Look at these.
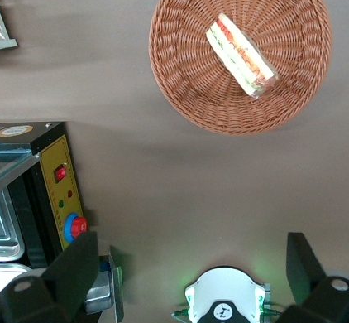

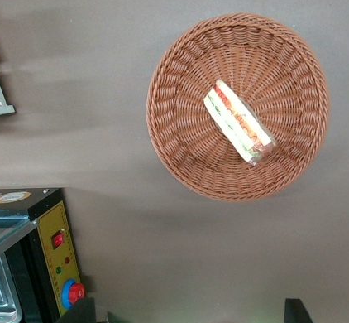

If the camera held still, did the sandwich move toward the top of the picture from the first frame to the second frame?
no

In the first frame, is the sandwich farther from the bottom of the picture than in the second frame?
yes

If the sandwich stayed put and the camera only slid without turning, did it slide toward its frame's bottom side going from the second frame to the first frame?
yes

